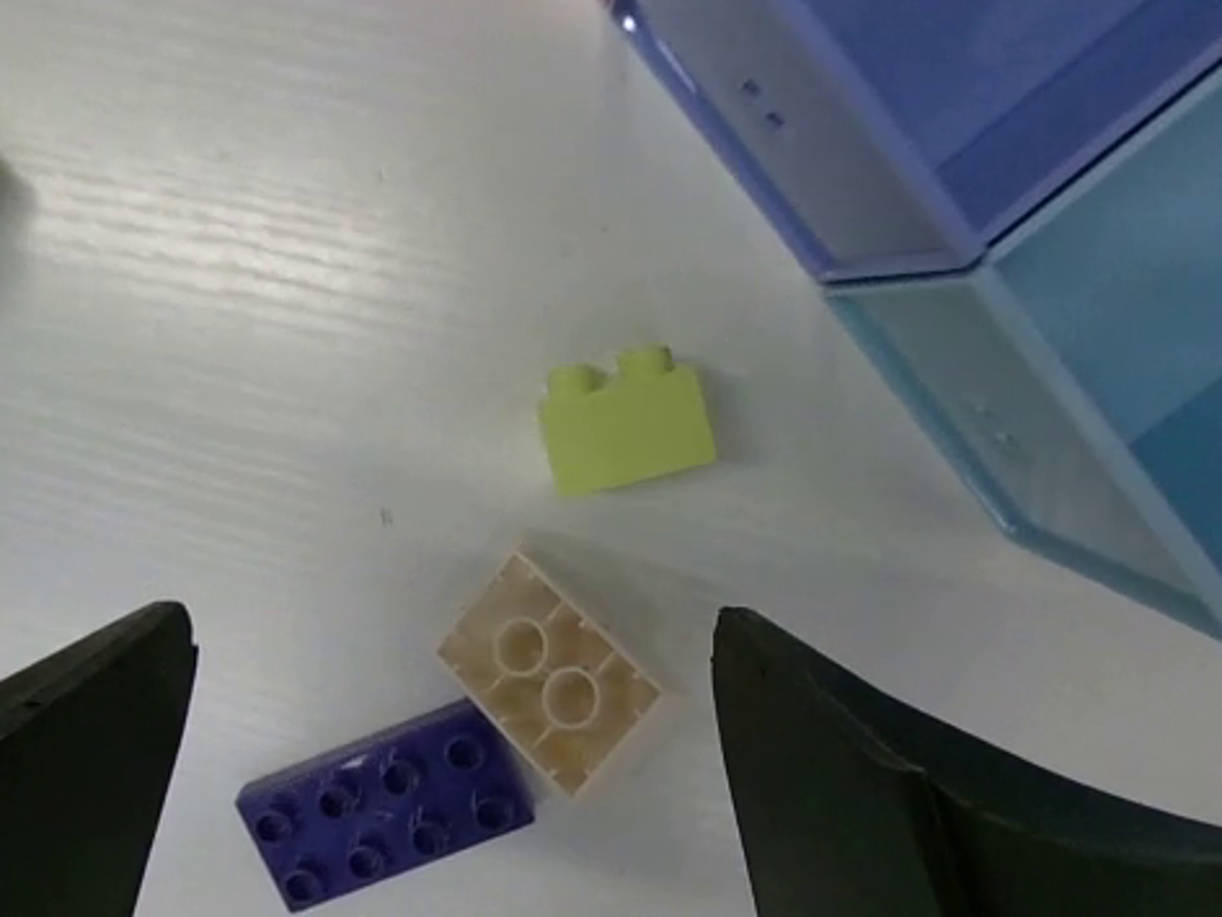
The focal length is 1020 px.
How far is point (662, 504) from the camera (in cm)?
22.9
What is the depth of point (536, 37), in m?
0.213
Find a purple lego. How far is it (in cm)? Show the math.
Pixel: (427, 789)
Edge pixels: (261, 853), (507, 758)
Size in the image = √((507 − 261)² + (853 − 758)²) = 264 px
Actual size ≈ 6.2 cm
Depth = focal length × actual size ÷ size in the image = 1020 × 6.2 ÷ 264 = 24.0 cm
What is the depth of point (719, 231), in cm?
21.9
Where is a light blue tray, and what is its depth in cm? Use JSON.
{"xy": [1104, 331], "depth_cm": 21.8}
